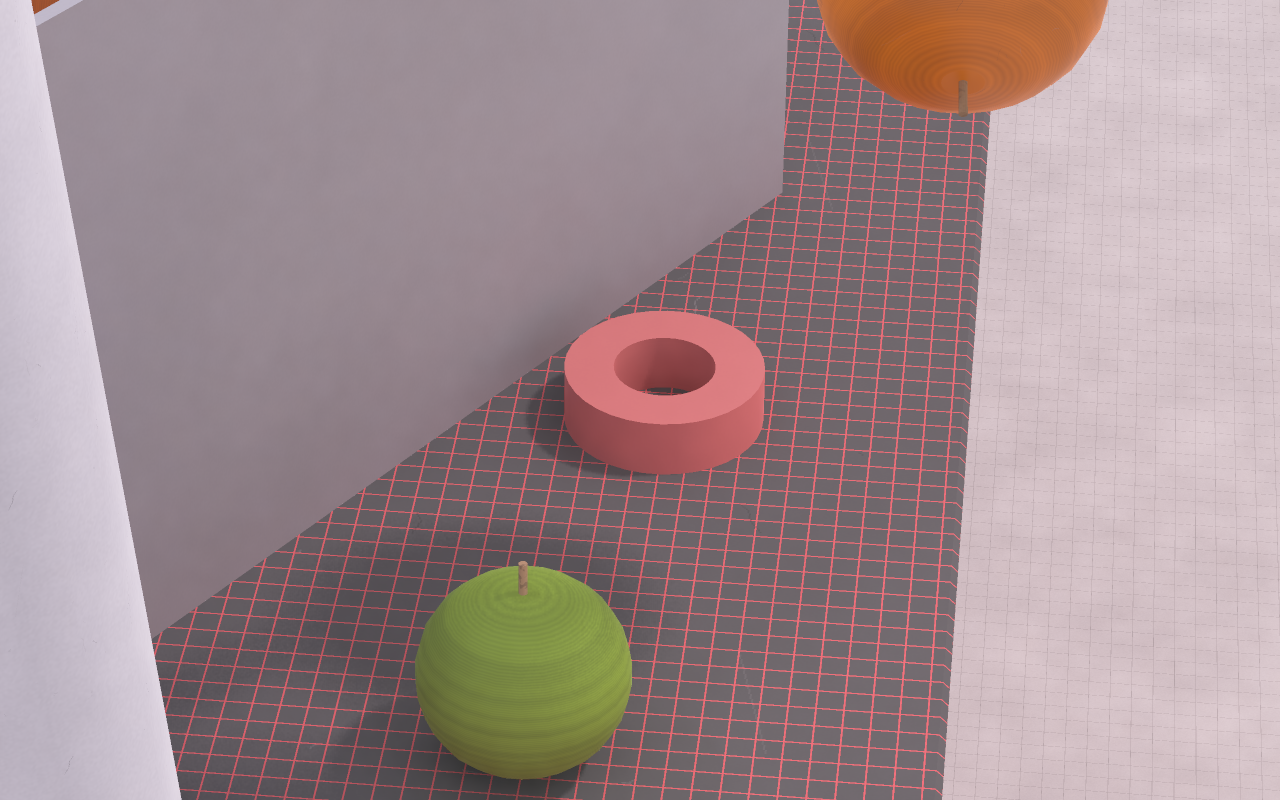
**Question:** What is the Euclidean distance between the spot at pixel x=153, y=414 and the spot at pixel x=1063, y=255? [metres]
**Answer:** 1.49 metres.

**Question:** Hey, which is nearer the camera, the spot at pixel x=153, y=414 or the spot at pixel x=1080, y=770?
**Answer:** The spot at pixel x=153, y=414.

**Question:** please estimate depth for the spot at pixel x=203, y=113
[metres]
**Answer:** 1.24 metres.

